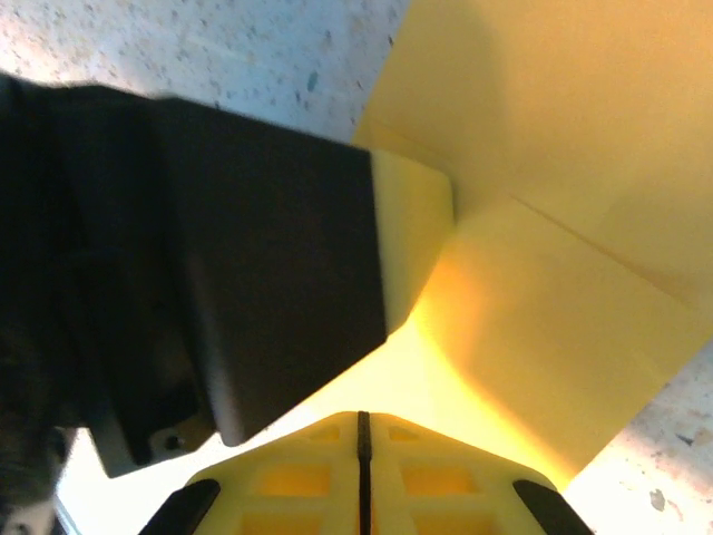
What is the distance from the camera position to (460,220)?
11.0 cm

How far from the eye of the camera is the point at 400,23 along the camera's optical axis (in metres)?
0.110

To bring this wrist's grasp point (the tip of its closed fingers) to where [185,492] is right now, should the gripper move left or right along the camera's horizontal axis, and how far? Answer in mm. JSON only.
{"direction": "left", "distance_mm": 25}

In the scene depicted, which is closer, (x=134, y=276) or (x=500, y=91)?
(x=134, y=276)

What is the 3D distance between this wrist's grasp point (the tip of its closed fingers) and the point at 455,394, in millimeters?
36

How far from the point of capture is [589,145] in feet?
0.303

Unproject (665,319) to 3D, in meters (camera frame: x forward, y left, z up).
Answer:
(0.090, -0.064, -0.010)

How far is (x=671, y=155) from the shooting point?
0.085m

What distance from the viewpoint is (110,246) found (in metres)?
0.063

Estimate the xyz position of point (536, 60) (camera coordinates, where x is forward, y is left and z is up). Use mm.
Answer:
(95, -39, 46)

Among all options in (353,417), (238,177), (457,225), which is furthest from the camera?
(457,225)

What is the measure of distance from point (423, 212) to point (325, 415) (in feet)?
0.280

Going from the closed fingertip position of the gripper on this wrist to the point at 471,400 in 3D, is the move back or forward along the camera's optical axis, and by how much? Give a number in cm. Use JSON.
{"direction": "forward", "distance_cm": 2.3}

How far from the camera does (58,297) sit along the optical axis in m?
0.061

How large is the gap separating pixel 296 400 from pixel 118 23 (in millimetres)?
173

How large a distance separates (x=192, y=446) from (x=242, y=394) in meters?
0.017

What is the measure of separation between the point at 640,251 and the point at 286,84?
0.343 feet

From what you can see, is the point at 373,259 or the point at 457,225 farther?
the point at 457,225

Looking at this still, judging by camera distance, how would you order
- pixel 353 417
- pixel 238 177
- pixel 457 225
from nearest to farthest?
pixel 238 177 < pixel 353 417 < pixel 457 225

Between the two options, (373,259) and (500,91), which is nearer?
(373,259)

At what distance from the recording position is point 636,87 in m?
0.086

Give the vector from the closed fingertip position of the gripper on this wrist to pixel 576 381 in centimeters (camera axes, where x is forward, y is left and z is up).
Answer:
(0.8, -5.0, 0.9)

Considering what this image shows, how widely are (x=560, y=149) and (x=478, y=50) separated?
0.030 meters

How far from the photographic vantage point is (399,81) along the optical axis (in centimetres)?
11.3

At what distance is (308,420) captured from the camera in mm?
149

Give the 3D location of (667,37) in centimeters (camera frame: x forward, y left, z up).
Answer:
(8.3, -5.9, 4.5)
